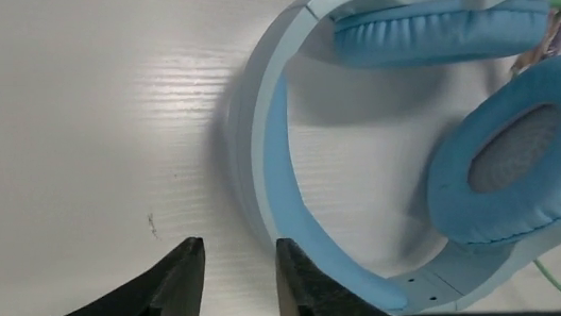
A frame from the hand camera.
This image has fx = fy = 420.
**From the gripper, is the headphones at x=509, y=185 toward the left or right edge of the image?**
right

**to line up with the padded earcup at x=428, y=32, should the gripper go left or right?**
right

**Picture-wise, does getting the headphones at x=509, y=185 to the padded earcup at x=428, y=32 require moving it down or up?**
up

